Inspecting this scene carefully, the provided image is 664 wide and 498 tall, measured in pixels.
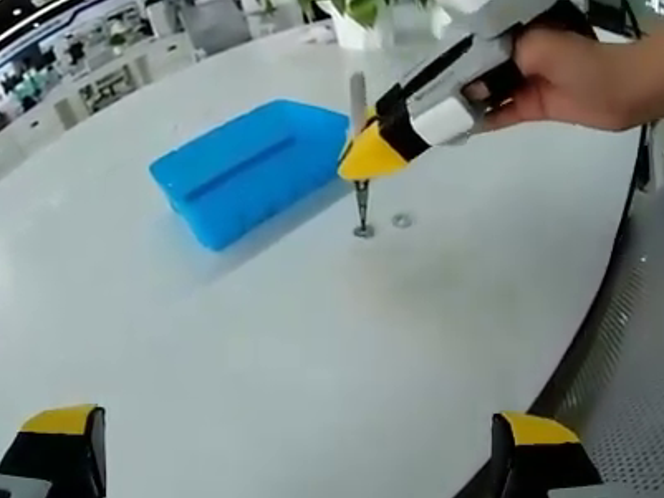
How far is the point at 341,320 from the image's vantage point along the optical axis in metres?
0.22

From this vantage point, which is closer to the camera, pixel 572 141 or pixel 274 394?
pixel 274 394

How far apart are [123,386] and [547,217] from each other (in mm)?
348

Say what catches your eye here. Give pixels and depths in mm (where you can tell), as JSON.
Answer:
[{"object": "washer", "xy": [403, 219], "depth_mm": 274}, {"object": "container", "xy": [245, 169]}, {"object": "tweezers", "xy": [361, 202]}]

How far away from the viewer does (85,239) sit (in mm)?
335

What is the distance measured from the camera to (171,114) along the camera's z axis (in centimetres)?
57.9

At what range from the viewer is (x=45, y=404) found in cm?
18.6

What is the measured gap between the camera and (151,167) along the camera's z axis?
0.30m

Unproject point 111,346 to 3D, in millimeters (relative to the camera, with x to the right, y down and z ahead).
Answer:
(-168, 77, 223)

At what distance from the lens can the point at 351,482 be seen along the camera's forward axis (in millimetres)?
146

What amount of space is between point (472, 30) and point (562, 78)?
0.05 metres

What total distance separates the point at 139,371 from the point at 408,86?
0.856 ft

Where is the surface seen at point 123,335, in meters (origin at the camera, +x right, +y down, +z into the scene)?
(-0.160, 0.068, 0.230)

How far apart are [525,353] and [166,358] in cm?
23.1

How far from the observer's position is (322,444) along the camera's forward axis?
163mm

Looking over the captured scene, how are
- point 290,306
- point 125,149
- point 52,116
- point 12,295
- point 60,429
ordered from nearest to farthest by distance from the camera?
point 60,429 < point 290,306 < point 12,295 < point 125,149 < point 52,116

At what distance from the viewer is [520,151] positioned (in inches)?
12.57

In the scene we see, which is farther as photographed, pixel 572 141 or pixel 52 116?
pixel 52 116
